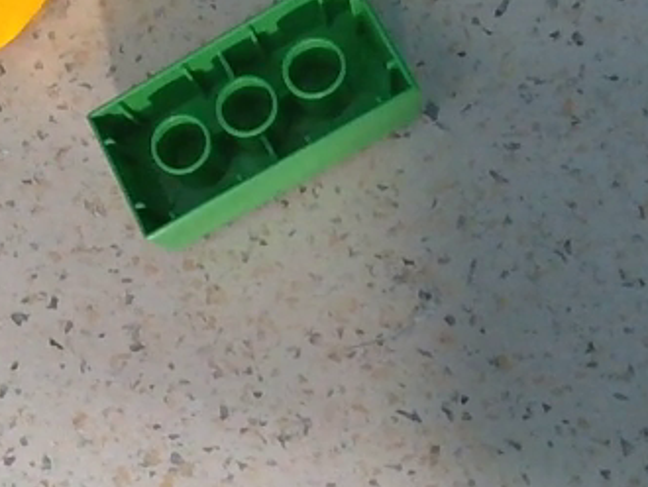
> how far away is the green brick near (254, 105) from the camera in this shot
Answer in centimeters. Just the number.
16.8
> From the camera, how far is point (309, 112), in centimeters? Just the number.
16.8
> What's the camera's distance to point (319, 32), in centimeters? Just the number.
17.1
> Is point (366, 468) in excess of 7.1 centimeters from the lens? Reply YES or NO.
YES
